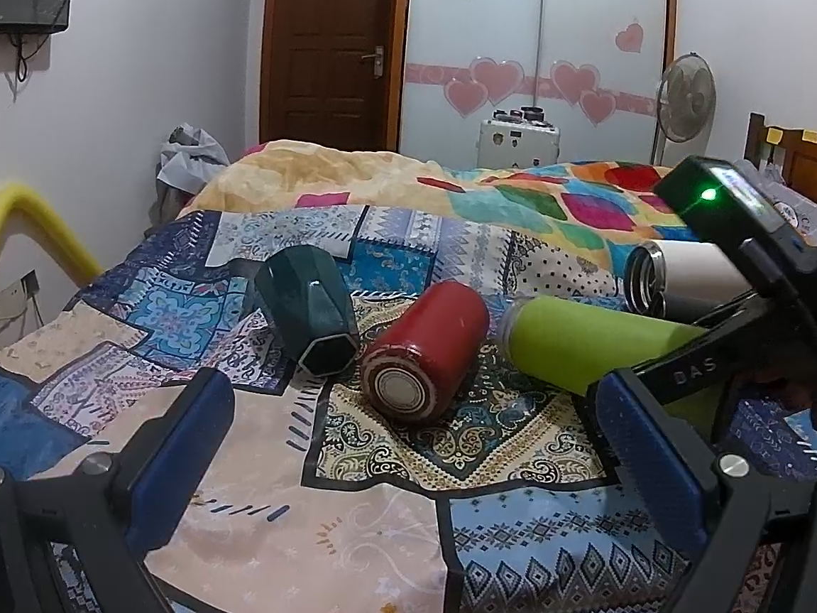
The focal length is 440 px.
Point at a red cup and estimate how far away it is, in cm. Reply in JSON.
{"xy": [426, 349], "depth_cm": 24.6}
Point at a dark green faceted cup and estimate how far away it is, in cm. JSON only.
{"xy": [309, 311], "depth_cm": 29.3}
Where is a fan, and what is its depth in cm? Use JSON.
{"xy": [688, 97], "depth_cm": 159.7}
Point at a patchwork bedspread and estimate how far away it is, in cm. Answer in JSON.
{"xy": [343, 463], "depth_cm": 21.9}
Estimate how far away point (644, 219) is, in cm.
89.0
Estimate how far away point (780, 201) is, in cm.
101.1
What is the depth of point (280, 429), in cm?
23.8
